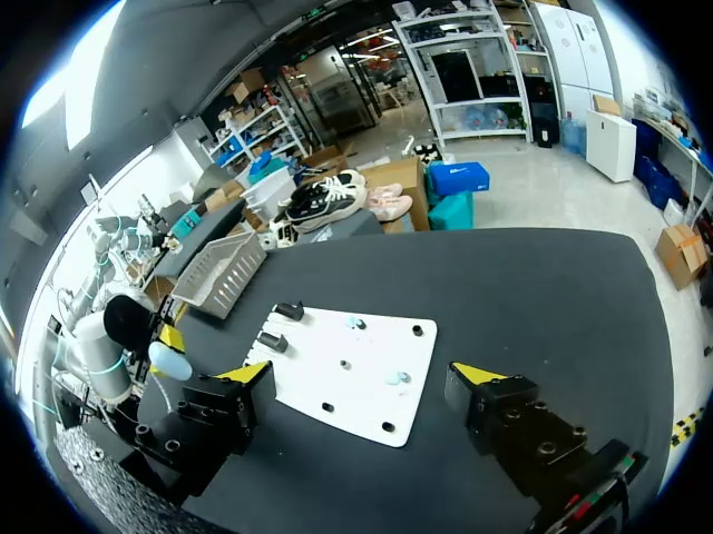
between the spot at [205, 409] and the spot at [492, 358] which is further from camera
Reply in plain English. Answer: Of the spot at [205, 409] and the spot at [492, 358], the camera is farther from the spot at [492, 358].
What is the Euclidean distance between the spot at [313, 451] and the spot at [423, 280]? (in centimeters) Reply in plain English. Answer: The actual distance between the spot at [313, 451] and the spot at [423, 280] is close to 28.1 cm.
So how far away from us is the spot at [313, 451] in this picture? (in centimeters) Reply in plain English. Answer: In this image, the depth of the spot at [313, 451] is roughly 22.9 cm.
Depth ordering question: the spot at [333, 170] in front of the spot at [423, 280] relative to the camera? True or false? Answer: false
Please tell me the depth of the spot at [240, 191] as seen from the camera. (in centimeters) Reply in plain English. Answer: The photo places the spot at [240, 191] at a depth of 207.8 cm.
